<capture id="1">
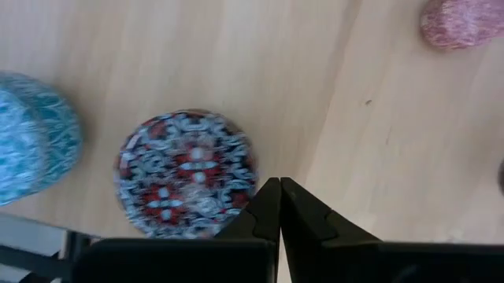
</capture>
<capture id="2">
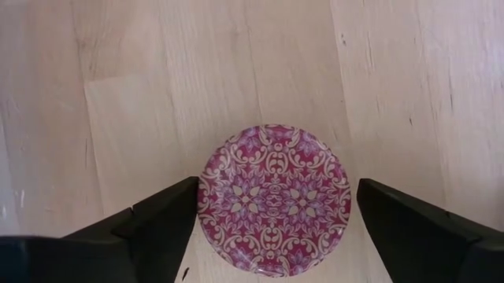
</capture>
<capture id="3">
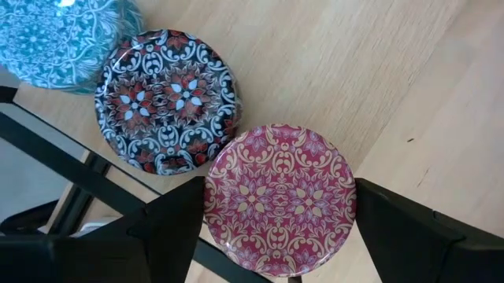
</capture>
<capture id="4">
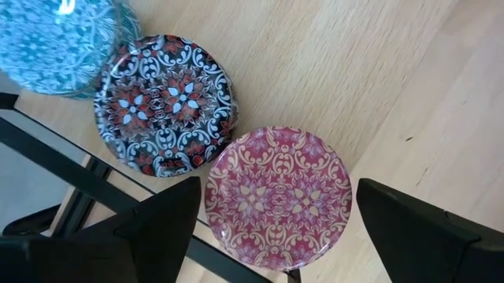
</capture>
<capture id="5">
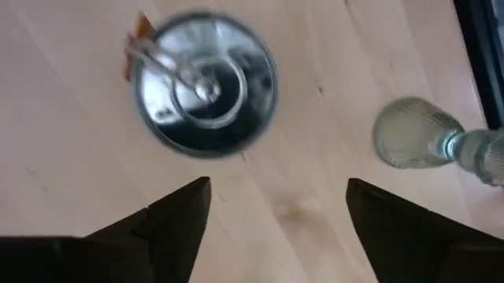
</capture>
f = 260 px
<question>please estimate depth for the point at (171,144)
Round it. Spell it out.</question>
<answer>Fourteen centimetres</answer>
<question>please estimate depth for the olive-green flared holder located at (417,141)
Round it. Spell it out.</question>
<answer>Twenty-two centimetres</answer>
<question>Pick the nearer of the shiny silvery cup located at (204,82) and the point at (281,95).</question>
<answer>The shiny silvery cup located at (204,82)</answer>
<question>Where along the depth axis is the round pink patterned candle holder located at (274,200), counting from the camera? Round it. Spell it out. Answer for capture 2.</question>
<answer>Eleven centimetres</answer>
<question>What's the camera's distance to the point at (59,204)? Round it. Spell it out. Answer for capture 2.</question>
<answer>Fourteen centimetres</answer>
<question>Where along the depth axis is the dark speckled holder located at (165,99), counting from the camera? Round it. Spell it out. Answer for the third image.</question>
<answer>Eleven centimetres</answer>
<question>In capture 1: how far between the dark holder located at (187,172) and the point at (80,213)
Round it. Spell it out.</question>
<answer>Eleven centimetres</answer>
